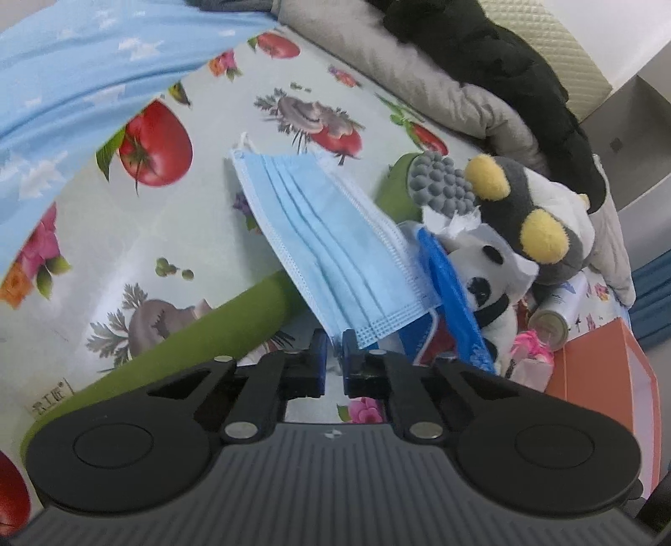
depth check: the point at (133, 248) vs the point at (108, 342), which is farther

The point at (133, 248).

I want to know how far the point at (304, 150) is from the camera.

11.2 inches.

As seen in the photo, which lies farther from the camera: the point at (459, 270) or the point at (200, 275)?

The point at (459, 270).

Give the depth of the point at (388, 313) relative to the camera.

7.3 inches.

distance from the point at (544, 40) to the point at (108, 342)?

79.3 inches.

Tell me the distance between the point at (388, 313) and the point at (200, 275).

4.8 inches.

